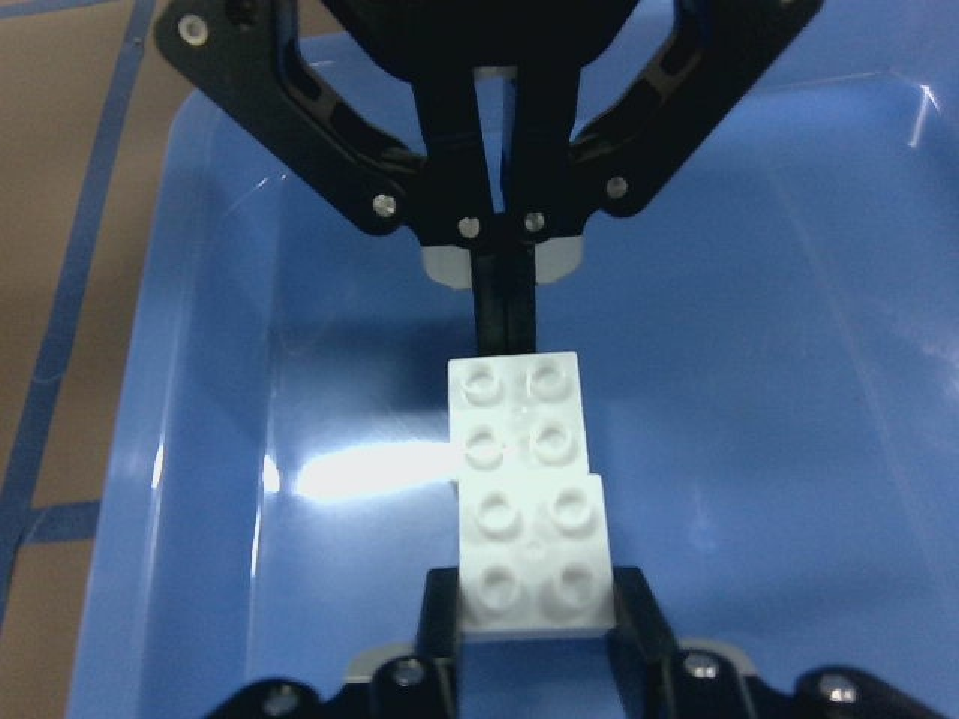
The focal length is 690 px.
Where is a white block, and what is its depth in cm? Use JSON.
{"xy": [534, 538], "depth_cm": 14.6}
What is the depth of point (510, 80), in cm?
13.6
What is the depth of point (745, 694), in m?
0.103
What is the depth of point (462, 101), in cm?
13.4
